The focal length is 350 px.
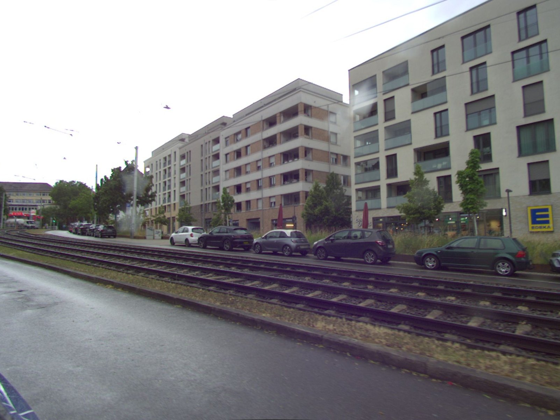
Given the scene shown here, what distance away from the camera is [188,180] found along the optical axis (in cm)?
7236

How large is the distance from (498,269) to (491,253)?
0.58m

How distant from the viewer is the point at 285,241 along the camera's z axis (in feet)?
64.0

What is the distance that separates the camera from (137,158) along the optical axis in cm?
4237

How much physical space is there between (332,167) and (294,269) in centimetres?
3777

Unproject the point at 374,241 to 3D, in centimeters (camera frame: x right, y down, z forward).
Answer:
(423, 138, 1578)

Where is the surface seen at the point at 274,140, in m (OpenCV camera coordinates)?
(-0.86, -10.25, 52.98)

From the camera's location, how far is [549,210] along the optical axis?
81.0 feet

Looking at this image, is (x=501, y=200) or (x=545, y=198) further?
(x=501, y=200)

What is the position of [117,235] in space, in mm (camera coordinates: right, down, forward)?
(-22241, 3315, 47494)

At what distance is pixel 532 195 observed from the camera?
84.3ft

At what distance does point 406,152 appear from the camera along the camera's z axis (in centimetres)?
3351

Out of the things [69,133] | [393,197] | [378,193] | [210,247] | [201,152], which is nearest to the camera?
[69,133]

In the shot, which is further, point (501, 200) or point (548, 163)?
point (501, 200)

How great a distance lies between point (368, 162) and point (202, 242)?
73.7ft

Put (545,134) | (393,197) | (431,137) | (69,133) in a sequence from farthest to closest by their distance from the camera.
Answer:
(393,197), (431,137), (545,134), (69,133)

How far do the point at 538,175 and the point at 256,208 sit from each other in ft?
116

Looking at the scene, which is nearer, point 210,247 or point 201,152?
point 210,247

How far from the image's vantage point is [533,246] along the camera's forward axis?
15348 millimetres

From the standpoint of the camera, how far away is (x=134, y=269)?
10.8 m

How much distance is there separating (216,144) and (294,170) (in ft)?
82.4

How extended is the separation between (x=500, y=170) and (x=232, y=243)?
21.3 m

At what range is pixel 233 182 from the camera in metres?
58.2
